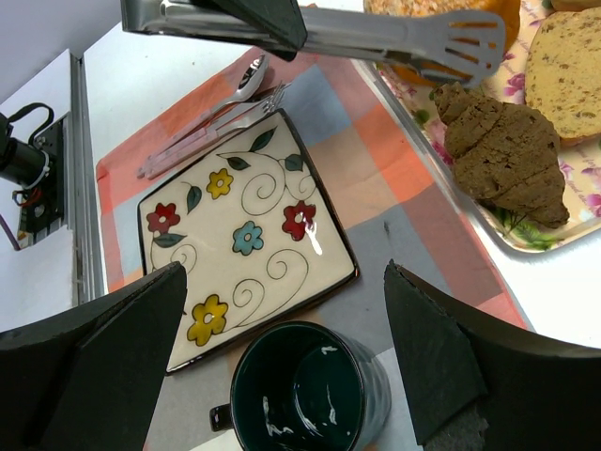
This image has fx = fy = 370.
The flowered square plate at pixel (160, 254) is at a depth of 40.3 centimeters.
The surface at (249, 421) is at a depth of 23.2 centimeters.
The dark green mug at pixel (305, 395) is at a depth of 28.7 centimeters.
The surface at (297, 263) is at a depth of 32.9 centimeters.
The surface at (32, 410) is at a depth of 6.2 centimeters.
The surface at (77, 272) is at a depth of 48.0 centimeters.
